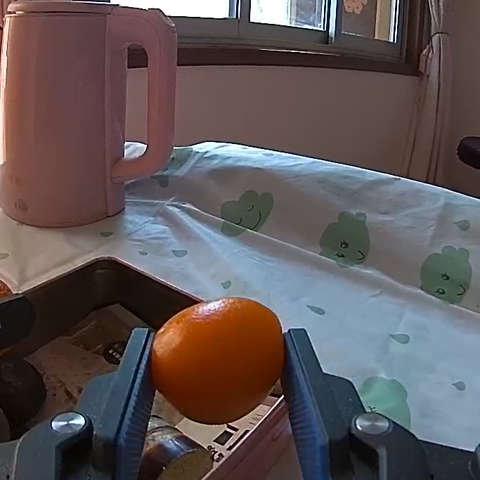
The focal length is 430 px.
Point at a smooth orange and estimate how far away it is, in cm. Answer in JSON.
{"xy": [219, 352], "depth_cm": 10.3}
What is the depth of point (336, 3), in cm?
160.1
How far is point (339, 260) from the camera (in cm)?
34.8
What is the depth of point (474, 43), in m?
1.937
